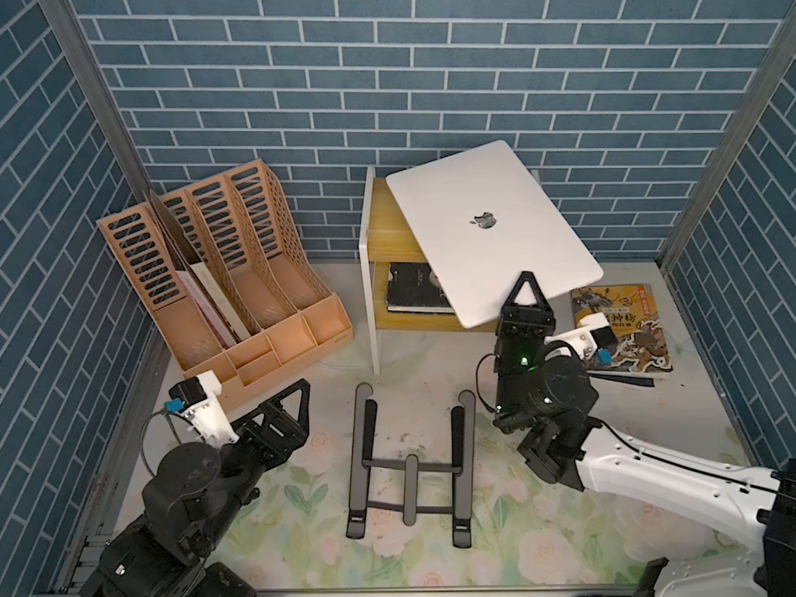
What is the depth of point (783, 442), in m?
0.901
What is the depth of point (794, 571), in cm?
42.3
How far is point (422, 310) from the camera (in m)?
0.911
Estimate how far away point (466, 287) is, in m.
0.699
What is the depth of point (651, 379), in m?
1.016
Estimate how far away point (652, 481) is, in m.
0.511
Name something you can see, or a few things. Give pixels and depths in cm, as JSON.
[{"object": "books in file organizer", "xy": [227, 331], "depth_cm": 93.8}]
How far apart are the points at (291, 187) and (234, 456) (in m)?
0.676
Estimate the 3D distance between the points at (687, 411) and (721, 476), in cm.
56.7
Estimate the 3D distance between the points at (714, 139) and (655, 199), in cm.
16.0
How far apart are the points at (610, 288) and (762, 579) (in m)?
0.743
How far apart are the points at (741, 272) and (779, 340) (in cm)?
16.2
